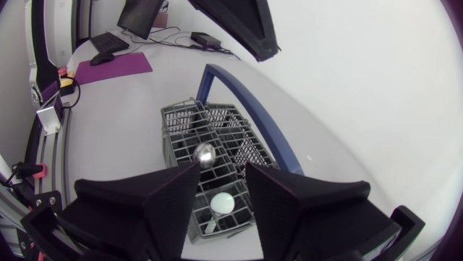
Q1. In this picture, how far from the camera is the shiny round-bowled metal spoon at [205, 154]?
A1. about 19.8 centimeters

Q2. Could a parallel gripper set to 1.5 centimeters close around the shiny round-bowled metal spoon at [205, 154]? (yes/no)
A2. no

